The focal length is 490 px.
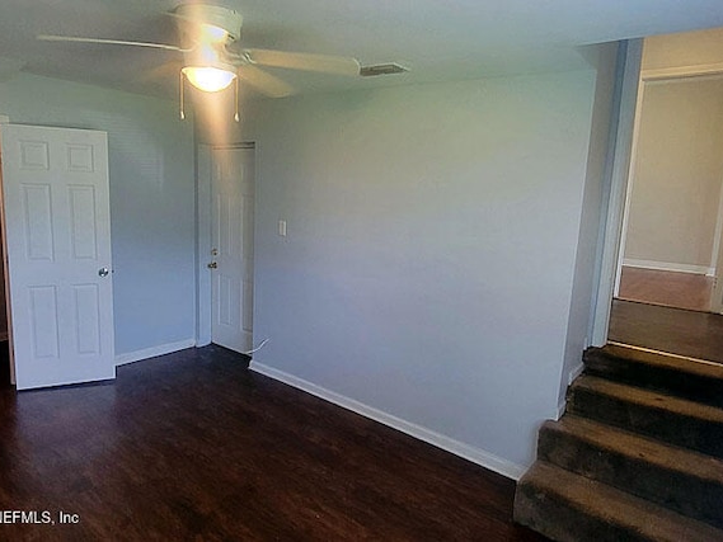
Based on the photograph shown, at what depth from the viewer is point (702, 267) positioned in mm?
6229

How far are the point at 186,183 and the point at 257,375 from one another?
1881 millimetres

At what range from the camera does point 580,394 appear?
2.78 meters

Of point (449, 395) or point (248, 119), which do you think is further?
point (248, 119)

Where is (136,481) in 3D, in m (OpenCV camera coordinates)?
(-1.22, 1.14, 2.60)

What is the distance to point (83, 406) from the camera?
11.2 feet

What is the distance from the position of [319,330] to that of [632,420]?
2.10 meters

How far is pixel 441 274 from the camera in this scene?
304 centimetres

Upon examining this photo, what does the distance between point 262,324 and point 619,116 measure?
2.99 m

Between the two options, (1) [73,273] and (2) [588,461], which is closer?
(2) [588,461]

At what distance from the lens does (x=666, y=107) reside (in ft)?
20.1

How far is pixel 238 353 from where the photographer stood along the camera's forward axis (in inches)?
181

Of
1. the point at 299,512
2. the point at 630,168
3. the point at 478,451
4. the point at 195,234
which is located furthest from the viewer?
the point at 195,234

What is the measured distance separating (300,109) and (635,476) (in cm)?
308

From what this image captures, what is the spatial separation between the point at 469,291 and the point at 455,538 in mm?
1310

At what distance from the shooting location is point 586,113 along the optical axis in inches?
97.0

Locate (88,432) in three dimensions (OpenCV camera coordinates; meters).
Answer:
(-1.75, 1.03, 3.07)

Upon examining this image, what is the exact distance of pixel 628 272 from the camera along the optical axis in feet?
19.9

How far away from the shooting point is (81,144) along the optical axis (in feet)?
11.7

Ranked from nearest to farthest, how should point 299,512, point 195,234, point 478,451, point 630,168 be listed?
point 299,512, point 478,451, point 630,168, point 195,234

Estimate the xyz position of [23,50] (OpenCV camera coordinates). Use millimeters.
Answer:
(-1863, -1218, 2632)

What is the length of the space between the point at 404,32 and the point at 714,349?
8.71ft
